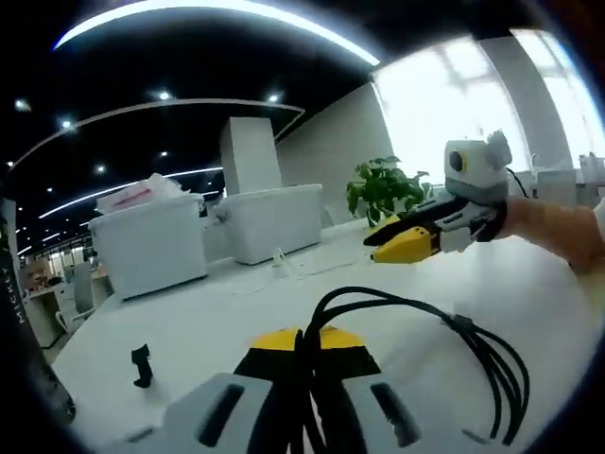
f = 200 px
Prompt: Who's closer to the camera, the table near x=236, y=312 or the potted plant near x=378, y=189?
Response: The table.

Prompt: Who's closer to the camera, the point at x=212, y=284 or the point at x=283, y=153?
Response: The point at x=212, y=284.

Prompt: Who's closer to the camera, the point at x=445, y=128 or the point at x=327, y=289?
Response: The point at x=327, y=289.

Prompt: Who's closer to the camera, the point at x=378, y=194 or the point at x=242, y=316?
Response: The point at x=242, y=316.

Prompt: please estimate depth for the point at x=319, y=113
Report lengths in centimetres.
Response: 325.5 cm.

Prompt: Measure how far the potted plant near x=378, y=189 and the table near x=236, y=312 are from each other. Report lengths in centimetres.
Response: 71.7 cm.

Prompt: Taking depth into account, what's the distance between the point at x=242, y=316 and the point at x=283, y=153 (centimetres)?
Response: 460.8 cm.

